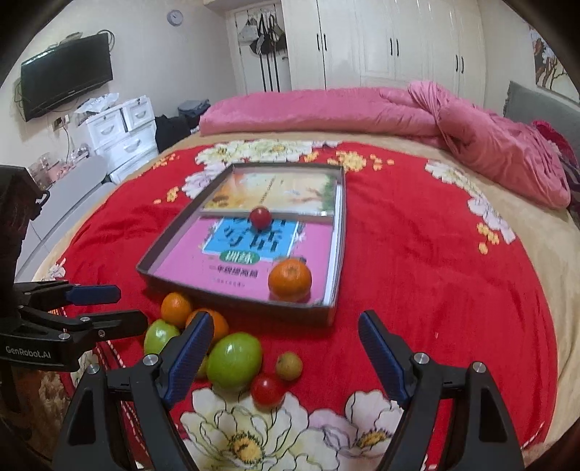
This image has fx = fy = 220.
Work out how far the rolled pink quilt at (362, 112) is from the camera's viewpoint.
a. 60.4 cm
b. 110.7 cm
a

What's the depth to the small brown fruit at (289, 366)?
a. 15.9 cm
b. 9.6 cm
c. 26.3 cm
a

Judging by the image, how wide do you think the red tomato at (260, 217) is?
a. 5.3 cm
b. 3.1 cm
b

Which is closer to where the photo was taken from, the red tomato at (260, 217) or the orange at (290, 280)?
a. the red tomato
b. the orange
b

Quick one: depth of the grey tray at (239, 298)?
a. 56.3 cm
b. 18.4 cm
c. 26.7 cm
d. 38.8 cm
b

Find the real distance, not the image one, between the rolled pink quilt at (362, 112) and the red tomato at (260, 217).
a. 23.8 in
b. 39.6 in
a

